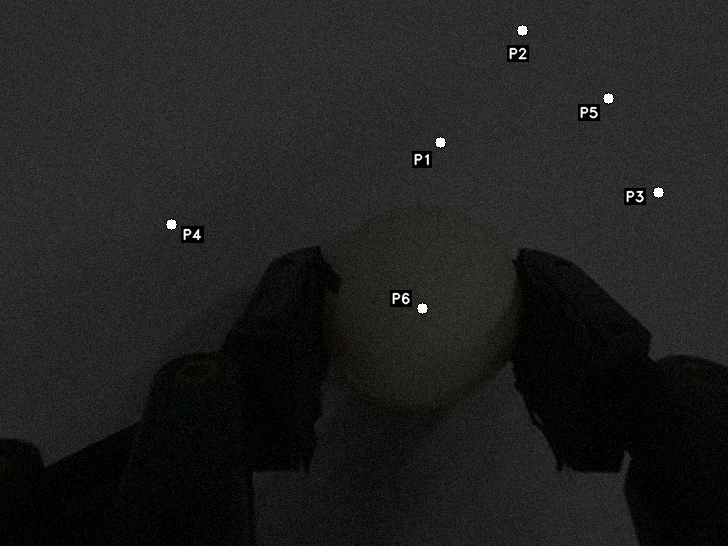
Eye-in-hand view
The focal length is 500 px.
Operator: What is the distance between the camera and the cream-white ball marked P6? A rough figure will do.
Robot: 7 centimeters
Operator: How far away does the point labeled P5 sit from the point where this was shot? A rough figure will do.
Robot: 15 centimeters
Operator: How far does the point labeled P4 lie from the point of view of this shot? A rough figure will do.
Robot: 13 centimeters
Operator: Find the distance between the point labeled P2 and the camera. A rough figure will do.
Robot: 15 centimeters
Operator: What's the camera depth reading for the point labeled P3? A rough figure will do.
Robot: 14 centimeters
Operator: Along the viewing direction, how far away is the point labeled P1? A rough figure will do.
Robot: 14 centimeters
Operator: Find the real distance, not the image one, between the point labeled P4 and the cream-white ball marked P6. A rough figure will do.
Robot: 8 centimeters
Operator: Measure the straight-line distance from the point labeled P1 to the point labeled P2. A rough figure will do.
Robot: 5 centimeters
